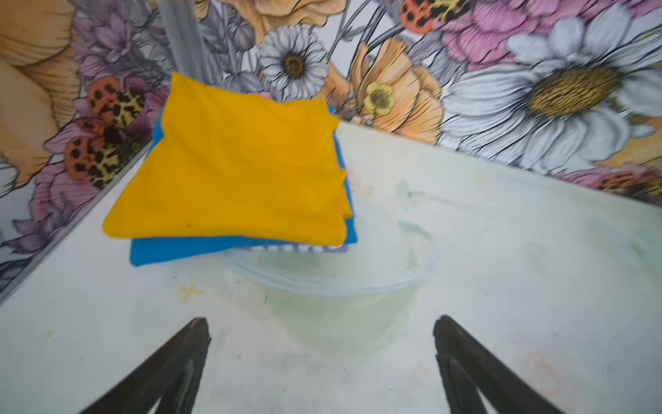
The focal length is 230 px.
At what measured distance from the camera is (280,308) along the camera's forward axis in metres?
0.246

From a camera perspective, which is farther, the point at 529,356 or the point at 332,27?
the point at 332,27

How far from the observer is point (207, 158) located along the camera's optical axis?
10.12 inches

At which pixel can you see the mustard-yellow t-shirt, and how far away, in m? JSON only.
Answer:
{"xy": [233, 168], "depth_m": 0.257}

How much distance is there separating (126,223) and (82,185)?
0.599 feet

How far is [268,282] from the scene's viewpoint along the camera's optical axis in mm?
260

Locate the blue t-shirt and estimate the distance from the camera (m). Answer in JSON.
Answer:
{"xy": [168, 252], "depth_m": 0.228}

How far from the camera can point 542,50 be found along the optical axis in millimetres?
336

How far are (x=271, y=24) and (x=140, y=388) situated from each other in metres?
0.458

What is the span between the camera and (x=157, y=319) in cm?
22.5

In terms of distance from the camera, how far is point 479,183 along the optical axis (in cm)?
40.3

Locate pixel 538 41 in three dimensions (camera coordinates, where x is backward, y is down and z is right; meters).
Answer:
(-0.330, -0.209, 0.308)

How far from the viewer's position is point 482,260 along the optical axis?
0.315 metres

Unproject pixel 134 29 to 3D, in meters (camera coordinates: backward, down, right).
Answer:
(-0.332, -0.227, -0.269)

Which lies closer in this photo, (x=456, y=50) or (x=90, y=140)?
(x=90, y=140)

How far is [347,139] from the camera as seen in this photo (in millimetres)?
419

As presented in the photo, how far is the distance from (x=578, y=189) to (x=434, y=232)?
0.338 metres

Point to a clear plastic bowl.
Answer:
(330, 283)

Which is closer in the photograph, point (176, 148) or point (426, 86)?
point (176, 148)

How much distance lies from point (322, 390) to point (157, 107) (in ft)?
1.538
